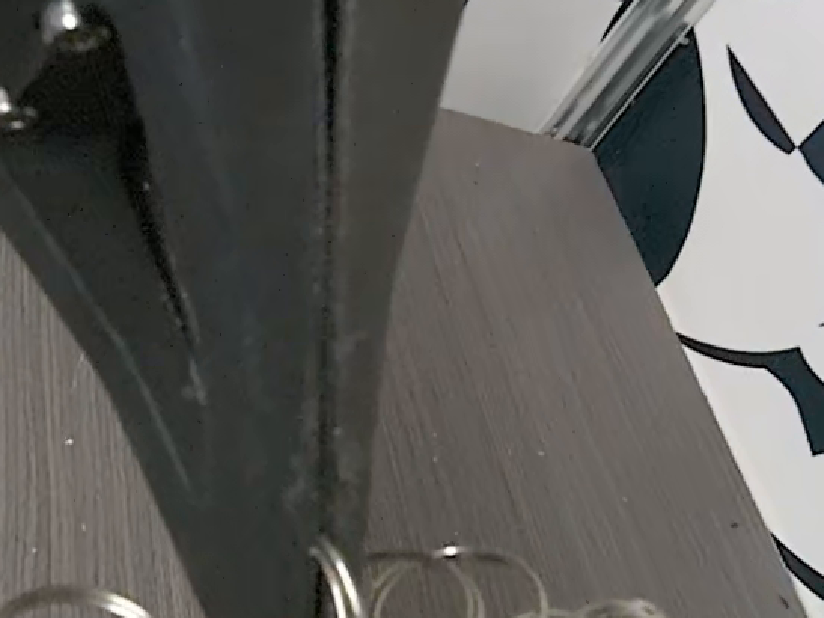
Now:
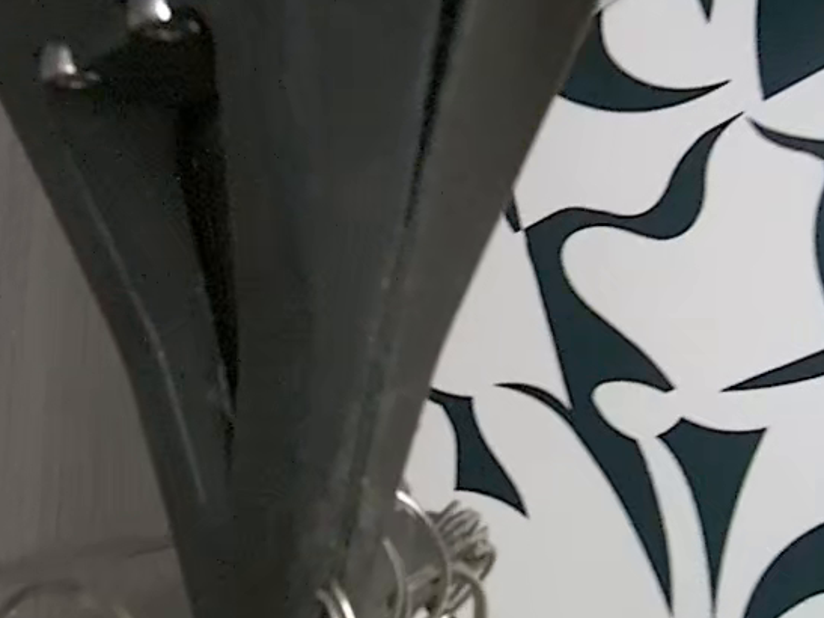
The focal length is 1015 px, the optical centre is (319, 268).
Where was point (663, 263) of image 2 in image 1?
out of view
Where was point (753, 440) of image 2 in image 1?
out of view
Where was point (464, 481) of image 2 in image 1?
[822, 443]
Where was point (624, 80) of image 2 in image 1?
out of view
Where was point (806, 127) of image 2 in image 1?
out of view
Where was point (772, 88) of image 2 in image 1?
out of view
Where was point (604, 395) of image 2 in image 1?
out of view
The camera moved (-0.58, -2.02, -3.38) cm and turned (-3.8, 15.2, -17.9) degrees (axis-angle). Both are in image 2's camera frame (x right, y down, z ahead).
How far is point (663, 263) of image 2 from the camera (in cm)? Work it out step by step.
Same point in image 1: out of view, so can't triangulate
Depth by eye ≈ 67.6 cm
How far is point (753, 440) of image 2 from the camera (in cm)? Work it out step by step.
Same point in image 1: out of view, so can't triangulate
Depth by eye ≈ 59.8 cm
